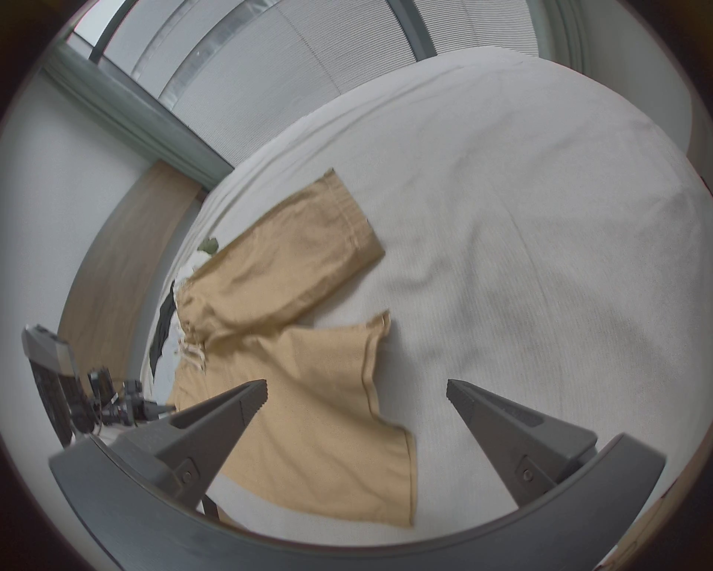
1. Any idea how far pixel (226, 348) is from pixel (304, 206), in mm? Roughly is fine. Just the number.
262
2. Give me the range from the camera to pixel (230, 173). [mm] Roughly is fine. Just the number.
994
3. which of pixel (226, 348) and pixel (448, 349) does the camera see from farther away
pixel (226, 348)
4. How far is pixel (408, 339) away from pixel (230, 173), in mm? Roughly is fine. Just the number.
1424
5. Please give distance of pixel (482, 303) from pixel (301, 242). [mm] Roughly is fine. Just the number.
227
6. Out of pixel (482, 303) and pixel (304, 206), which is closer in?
pixel (482, 303)
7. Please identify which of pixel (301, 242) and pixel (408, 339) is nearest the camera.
pixel (408, 339)
